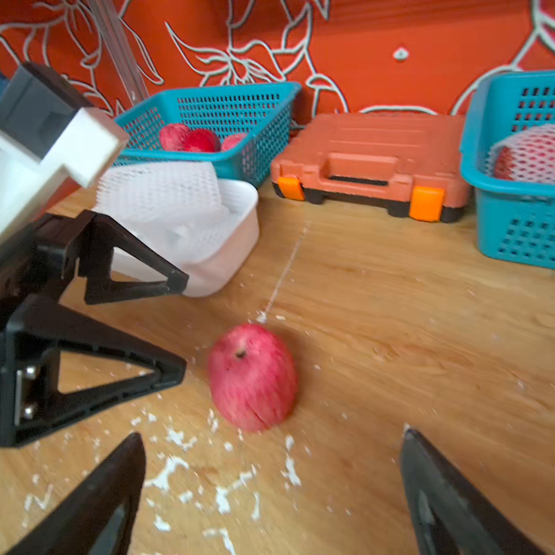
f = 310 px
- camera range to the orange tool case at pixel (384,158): 42.1cm
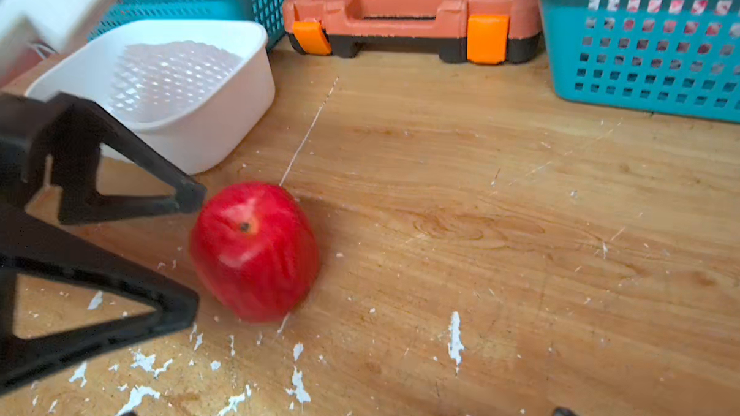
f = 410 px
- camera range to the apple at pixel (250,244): 21.5cm
